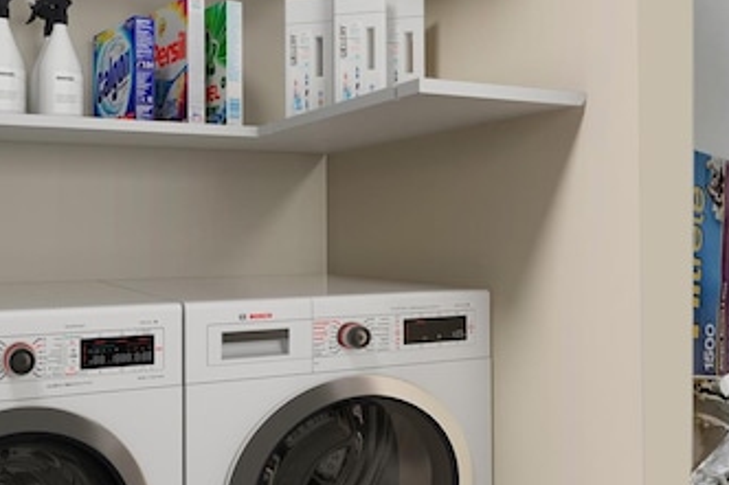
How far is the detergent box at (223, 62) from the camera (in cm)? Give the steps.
Edge pixels: (224, 0), (223, 124)
Physical size ≈ 29.4 cm
Apparent size = √((224 - 223)² + (124 - 0)²) = 124 px
Focal length ≈ 810 px
Depth = focal length · physical size / apparent size = 810 · 29.4 / 124 = 192.0 cm
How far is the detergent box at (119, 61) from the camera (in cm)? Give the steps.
Edge pixels: (129, 17), (127, 119)
Physical size ≈ 24.2 cm
Apparent size = √((129 - 127)² + (119 - 17)²) = 102 px
Depth = focal length · physical size / apparent size = 810 · 24.2 / 102 = 192.2 cm
